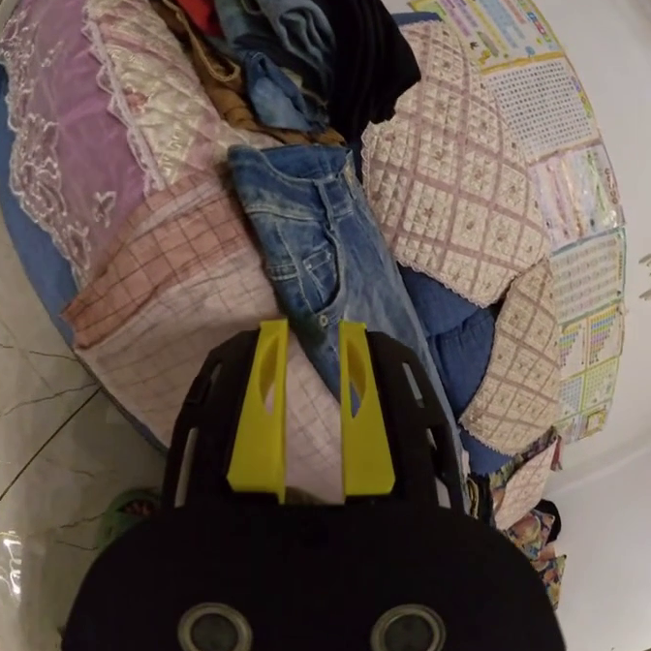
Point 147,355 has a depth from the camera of 242 millimeters.
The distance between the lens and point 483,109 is 756 millimeters.
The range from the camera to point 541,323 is 1132 millimeters.
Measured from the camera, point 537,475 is 1659 millimeters away.
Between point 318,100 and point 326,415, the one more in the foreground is point 326,415.
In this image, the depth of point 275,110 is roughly 299 millimeters.
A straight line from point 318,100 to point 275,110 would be 196 millimeters long.
